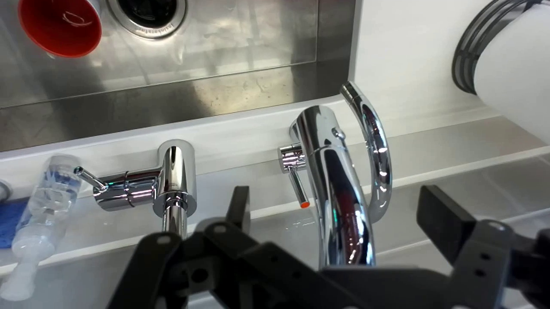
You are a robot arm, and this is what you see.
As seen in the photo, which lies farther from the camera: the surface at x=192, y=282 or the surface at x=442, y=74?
surface at x=442, y=74
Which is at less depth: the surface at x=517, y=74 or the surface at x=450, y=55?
surface at x=517, y=74
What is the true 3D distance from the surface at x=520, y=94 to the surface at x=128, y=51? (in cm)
61.2
